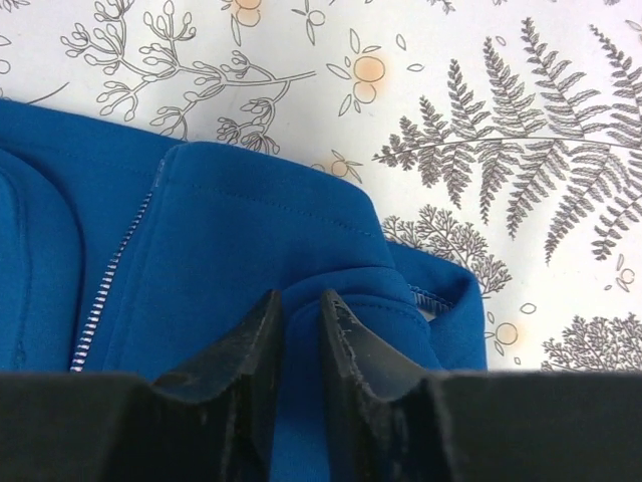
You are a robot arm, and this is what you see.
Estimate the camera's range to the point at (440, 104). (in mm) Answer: 182
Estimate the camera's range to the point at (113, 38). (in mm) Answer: 171
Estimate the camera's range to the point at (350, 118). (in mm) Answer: 178
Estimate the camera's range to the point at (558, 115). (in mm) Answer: 186
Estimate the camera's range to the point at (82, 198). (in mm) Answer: 161
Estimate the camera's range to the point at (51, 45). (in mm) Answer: 168
